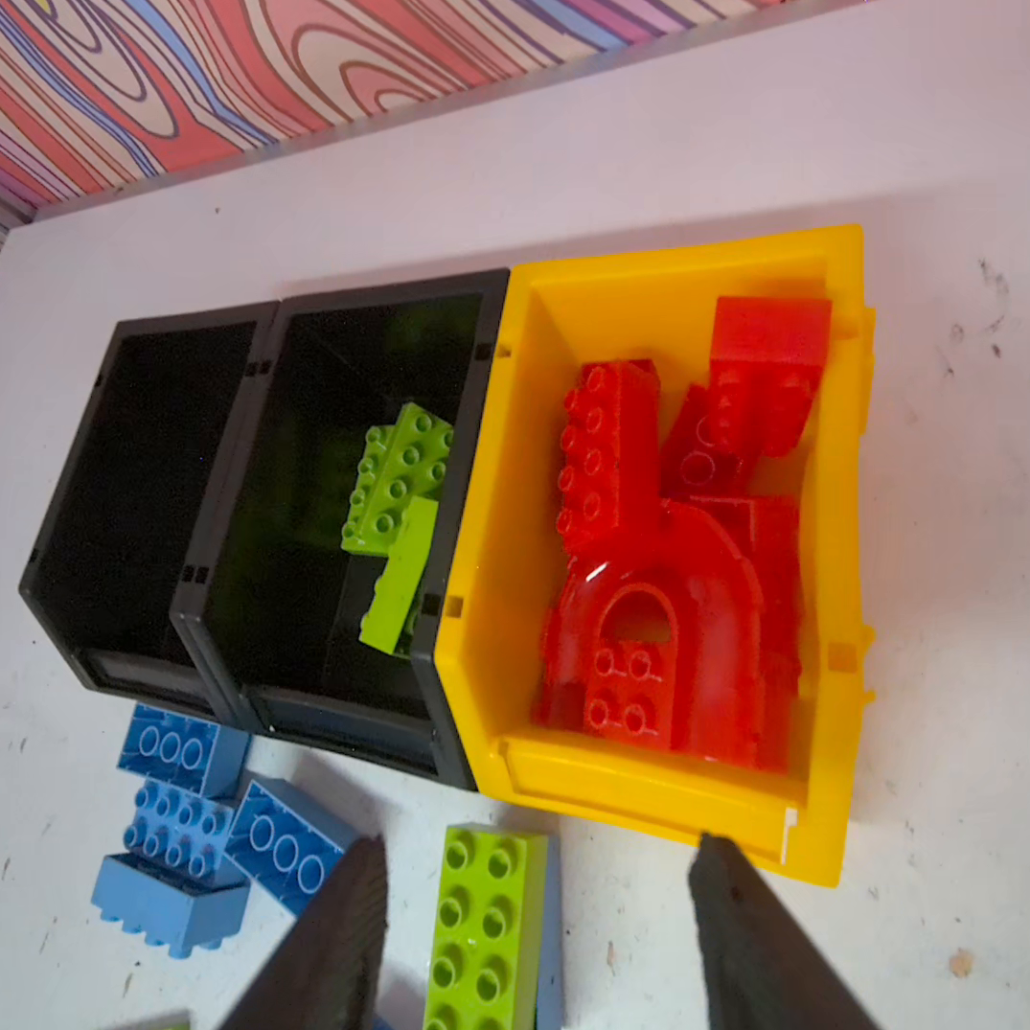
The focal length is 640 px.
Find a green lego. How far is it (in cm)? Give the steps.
Position in the image: (493, 875)
Opposite edges: (433, 947), (540, 960)
Apparent size = √((540 - 433)² + (960 - 947)²) = 108 px
True size ≈ 3.5 cm
Distance = focal length · true size / apparent size = 640 · 3.5 / 108 = 20.7 cm
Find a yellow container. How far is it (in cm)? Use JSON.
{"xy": [628, 304], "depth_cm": 23.4}
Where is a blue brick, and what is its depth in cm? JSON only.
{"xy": [180, 751], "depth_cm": 31.4}
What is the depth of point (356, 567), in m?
0.329
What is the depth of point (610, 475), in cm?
22.4
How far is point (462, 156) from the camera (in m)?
0.402
